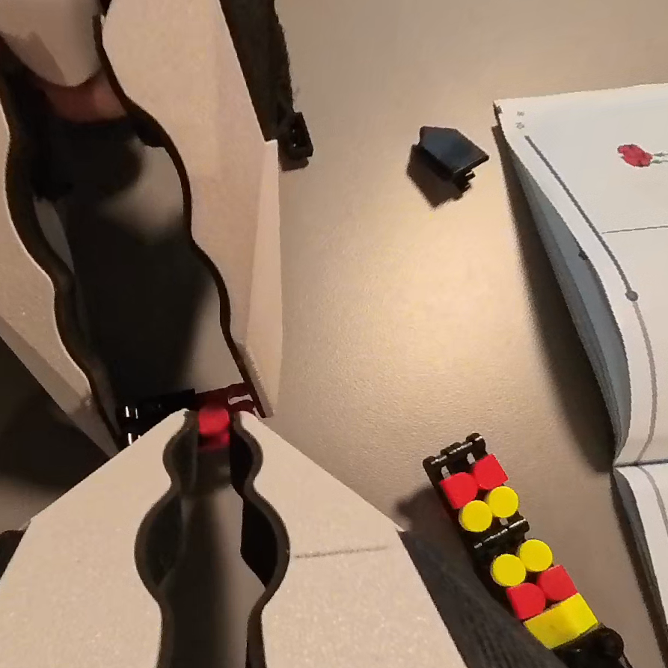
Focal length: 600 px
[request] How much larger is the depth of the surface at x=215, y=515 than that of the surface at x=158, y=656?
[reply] 9.0 cm.
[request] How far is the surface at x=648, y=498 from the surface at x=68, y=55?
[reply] 18.5 cm.
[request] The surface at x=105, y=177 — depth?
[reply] 20.8 cm.
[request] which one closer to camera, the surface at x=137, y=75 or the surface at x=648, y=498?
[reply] The surface at x=137, y=75.
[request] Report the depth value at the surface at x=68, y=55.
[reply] 15.4 cm.
